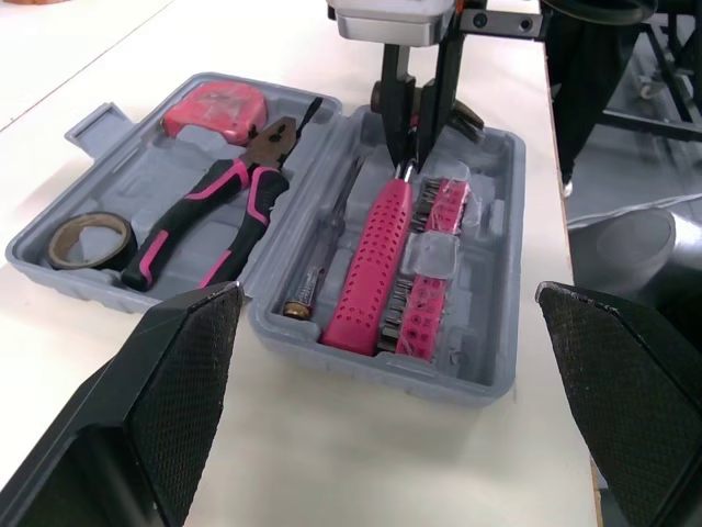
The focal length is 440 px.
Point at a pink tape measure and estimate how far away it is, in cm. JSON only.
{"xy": [218, 110], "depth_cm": 29.5}
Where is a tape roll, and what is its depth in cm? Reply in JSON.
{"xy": [85, 239], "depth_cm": 22.9}
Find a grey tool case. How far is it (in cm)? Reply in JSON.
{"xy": [496, 371], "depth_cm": 18.6}
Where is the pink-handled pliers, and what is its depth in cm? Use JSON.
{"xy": [195, 215], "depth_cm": 24.2}
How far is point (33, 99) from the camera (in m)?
0.33
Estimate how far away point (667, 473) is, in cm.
6.2
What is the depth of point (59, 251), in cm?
22.2
